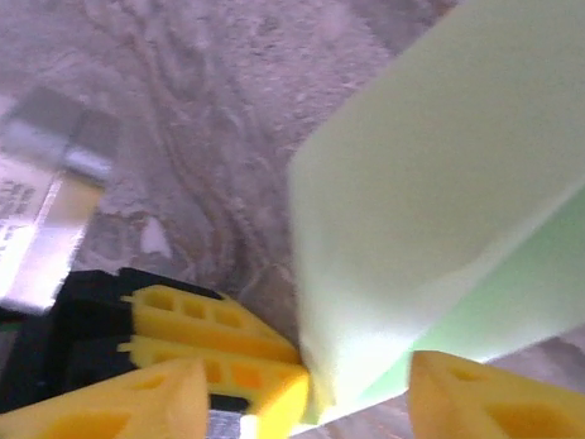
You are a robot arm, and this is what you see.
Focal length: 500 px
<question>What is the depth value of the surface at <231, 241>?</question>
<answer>7.7 in.</answer>
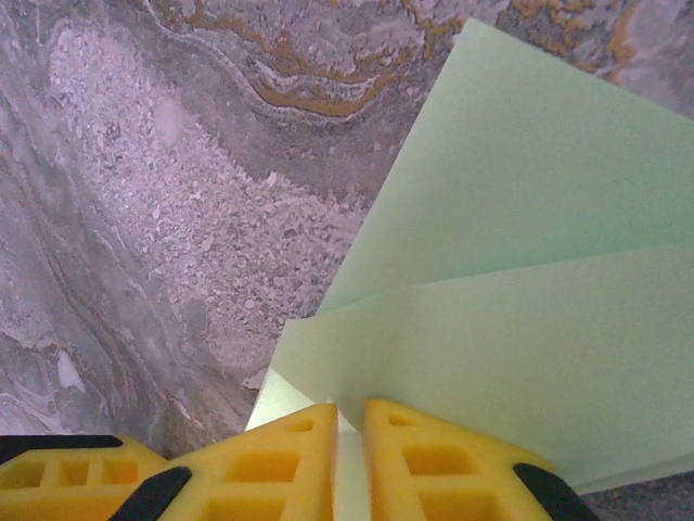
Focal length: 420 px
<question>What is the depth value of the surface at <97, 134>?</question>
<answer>5.3 in.</answer>
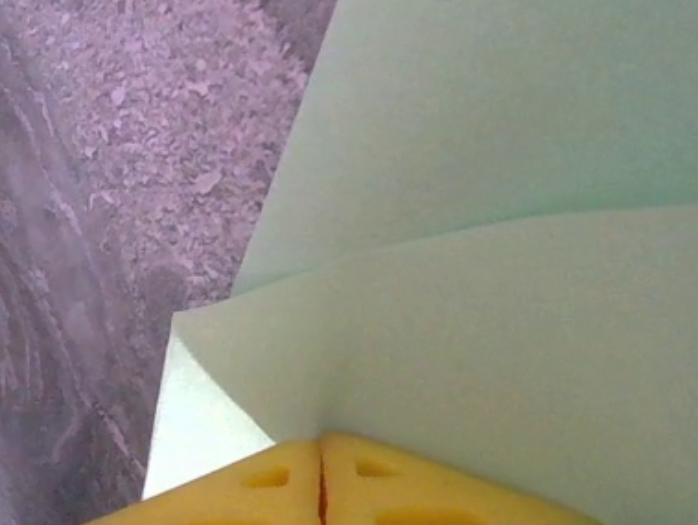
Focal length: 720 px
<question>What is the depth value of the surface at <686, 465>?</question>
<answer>2.6 in.</answer>
